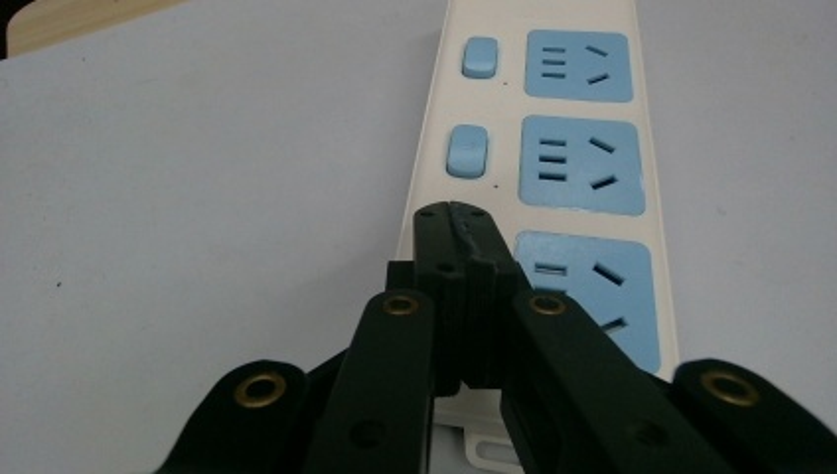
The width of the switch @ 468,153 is 1.1 cm.
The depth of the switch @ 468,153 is 12.8 cm.
